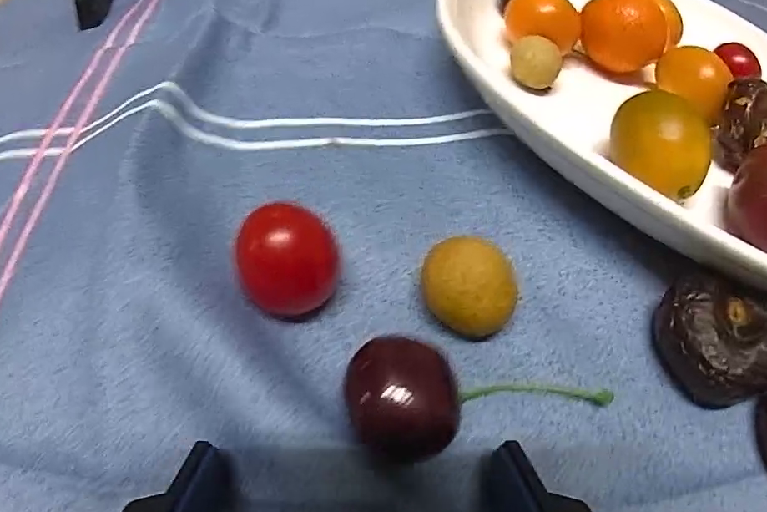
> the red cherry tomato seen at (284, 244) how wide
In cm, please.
2.6 cm
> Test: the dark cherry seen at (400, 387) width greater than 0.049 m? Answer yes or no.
no
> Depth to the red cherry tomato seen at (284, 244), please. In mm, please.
126 mm
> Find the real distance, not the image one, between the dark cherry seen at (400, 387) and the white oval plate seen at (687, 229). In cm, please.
9.0 cm
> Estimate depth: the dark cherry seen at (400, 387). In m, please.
0.109 m
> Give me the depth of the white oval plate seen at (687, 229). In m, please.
0.116 m
